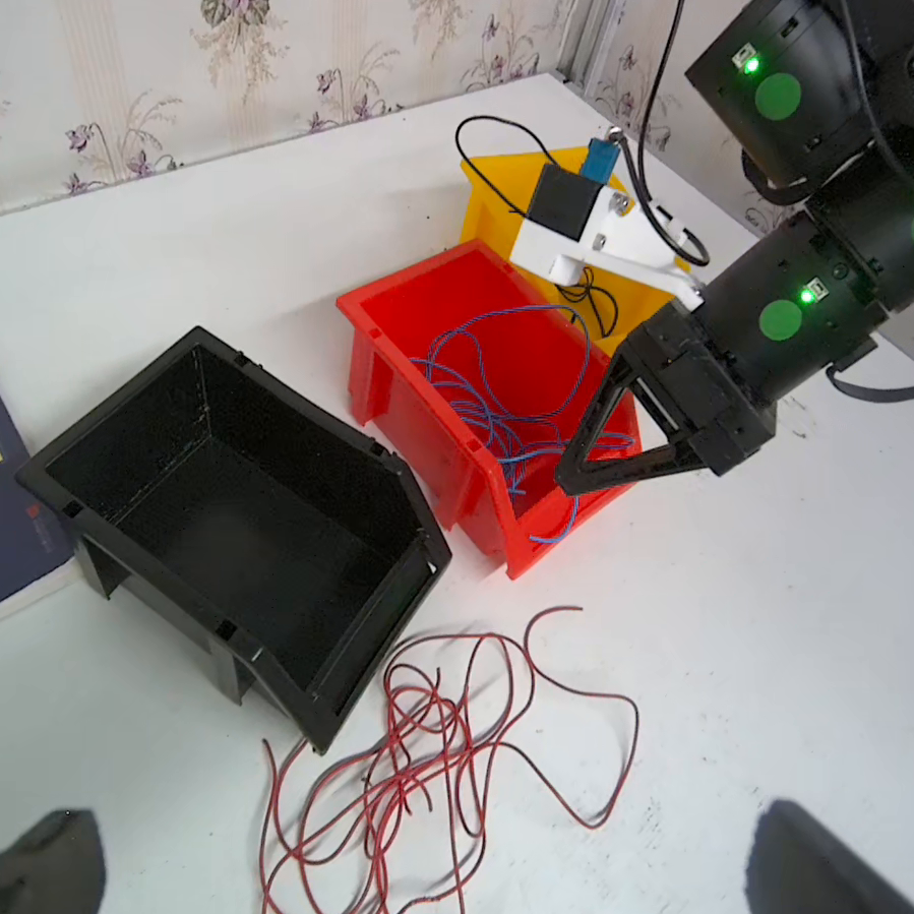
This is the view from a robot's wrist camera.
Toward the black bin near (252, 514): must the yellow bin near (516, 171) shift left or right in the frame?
left

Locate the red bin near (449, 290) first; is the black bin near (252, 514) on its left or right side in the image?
left

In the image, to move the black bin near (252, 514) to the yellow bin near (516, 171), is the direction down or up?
up

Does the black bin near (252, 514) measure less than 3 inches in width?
no

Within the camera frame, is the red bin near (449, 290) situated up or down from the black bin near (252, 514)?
up

